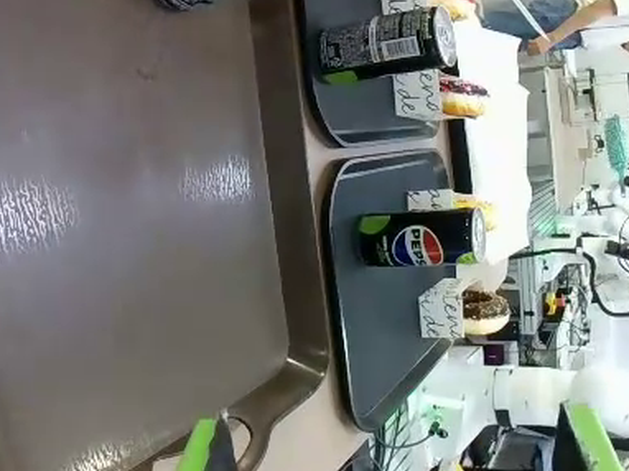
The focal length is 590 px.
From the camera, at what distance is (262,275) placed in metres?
0.428

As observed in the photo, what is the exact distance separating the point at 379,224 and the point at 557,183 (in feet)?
7.033

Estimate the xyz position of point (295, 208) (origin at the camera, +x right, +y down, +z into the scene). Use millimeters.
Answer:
(-14, -20, 444)

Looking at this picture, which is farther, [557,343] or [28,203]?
[557,343]

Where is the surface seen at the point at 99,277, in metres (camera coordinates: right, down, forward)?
(-0.113, 0.021, 0.297)

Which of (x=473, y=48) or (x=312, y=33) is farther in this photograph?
(x=473, y=48)

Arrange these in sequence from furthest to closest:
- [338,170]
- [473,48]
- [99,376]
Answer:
[473,48], [338,170], [99,376]

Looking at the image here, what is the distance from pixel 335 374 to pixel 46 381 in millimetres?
301

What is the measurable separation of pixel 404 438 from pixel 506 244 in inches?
16.20

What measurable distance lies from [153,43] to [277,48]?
116mm

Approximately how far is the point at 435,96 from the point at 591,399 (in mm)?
599

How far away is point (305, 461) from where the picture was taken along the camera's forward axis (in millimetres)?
474

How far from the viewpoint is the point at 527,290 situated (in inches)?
99.31

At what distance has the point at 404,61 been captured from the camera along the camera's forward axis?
46.6 cm

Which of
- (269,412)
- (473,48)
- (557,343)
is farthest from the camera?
(557,343)

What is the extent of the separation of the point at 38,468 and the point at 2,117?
16.6cm

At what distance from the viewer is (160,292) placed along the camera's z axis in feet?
1.102

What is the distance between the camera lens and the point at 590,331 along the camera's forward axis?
8.287 feet

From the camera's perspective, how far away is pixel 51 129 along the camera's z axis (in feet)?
0.892

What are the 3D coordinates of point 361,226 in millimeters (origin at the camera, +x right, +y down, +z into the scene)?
(45, -9, 568)

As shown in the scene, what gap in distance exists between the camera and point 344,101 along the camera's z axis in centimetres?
54.6

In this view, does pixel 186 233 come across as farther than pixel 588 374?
No

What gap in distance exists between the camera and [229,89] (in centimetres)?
39.7
